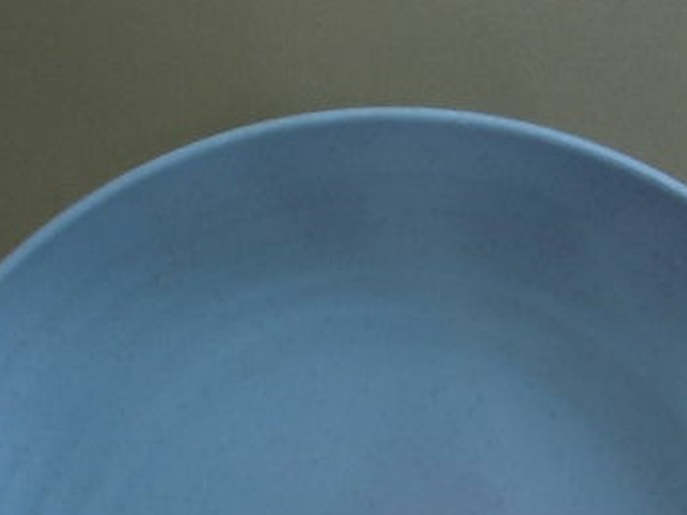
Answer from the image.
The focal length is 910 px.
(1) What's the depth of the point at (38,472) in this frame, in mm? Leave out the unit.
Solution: 197
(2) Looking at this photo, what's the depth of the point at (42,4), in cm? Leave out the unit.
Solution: 22.4
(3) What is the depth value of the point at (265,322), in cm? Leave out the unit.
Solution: 20.4
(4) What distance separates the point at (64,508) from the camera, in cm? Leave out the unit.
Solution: 19.9
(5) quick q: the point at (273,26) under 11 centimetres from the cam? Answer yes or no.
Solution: No
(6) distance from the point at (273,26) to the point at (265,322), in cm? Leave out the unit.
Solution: 7.3
